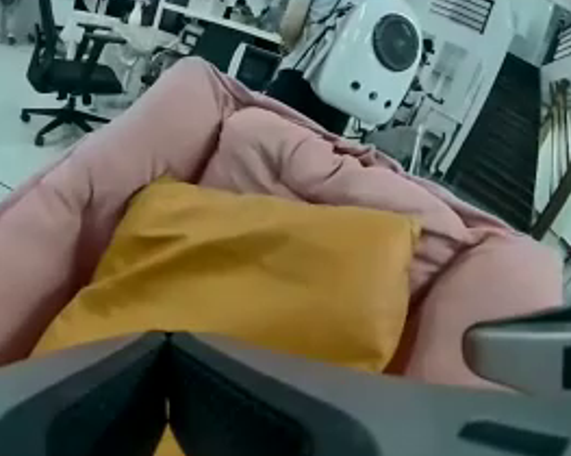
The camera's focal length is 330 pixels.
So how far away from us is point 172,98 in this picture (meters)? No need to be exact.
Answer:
0.43
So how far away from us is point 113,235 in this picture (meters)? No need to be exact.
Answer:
0.38
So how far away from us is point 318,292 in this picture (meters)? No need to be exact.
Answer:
0.32
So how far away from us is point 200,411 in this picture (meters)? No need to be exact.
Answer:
0.09
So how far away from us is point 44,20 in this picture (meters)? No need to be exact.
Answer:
1.19
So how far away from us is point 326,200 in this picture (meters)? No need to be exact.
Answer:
0.43
